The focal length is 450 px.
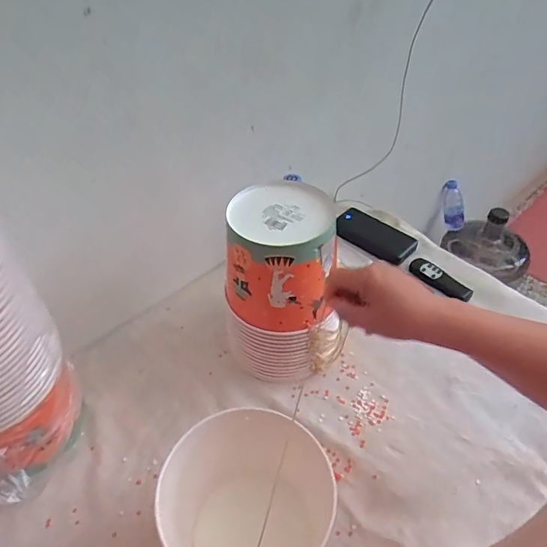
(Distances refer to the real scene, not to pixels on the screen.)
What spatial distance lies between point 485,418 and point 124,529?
1.555 ft

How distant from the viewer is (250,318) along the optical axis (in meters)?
0.57

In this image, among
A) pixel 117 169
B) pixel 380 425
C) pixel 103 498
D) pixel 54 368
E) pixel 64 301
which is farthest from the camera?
pixel 64 301

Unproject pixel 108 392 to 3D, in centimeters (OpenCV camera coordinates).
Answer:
(-23.5, 16.9, 63.4)

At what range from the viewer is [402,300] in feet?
1.35

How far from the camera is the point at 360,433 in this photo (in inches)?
22.90

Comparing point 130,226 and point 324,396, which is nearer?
point 324,396

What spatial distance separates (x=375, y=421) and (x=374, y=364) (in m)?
0.09

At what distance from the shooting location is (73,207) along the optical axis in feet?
2.93

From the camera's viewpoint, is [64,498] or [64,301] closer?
[64,498]

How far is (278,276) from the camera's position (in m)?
0.51

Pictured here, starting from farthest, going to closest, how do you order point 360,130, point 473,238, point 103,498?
point 473,238 → point 360,130 → point 103,498

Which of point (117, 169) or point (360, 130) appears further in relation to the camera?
point (360, 130)

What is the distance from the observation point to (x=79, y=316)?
3.104ft

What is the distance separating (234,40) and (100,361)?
653 mm

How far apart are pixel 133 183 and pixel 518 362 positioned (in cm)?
71.7

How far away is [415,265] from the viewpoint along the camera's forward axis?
80.2 cm

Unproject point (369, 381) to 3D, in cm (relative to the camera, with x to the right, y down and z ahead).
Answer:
(13.8, 15.5, 64.2)

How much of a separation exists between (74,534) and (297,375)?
13.04 inches

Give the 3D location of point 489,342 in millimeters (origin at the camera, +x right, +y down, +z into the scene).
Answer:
(194, 62, 401)

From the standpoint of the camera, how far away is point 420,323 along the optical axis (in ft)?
1.35

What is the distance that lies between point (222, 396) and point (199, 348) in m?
0.09

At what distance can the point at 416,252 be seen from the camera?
0.82 meters
